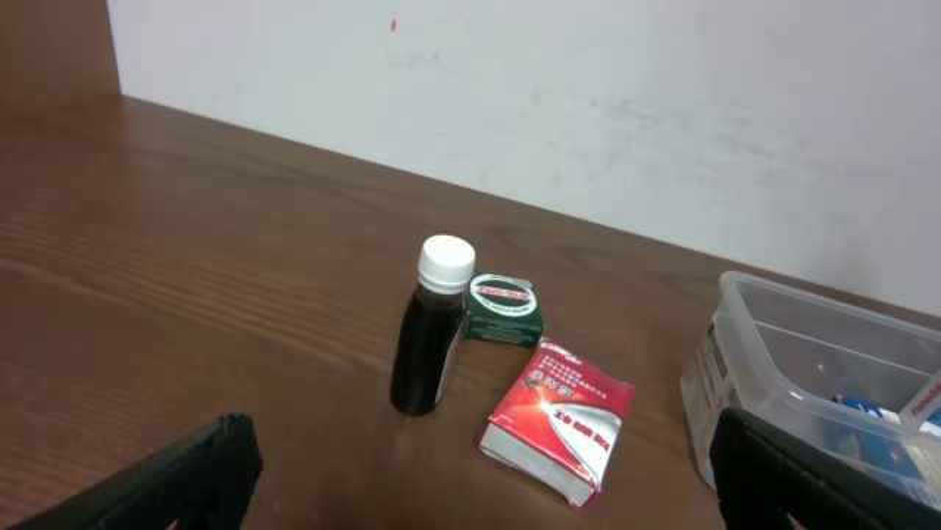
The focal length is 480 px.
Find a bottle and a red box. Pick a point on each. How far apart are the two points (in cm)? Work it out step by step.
Bottle: at (433, 321), depth ~ 26.4 cm
Red box: at (553, 426), depth ~ 27.3 cm
Gap in the image plane ~ 9.2 cm
Depth gap = 27.3 - 26.4 = 0.9 cm
Distance = sqrt(gap in the image plane**2 + depth gap**2) = sqrt(9.2**2 + 0.9**2) = 9.2 cm
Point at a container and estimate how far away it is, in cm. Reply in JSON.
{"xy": [799, 351], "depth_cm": 32.2}
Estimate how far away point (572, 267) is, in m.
0.512
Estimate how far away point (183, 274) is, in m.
0.366
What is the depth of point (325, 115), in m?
0.609
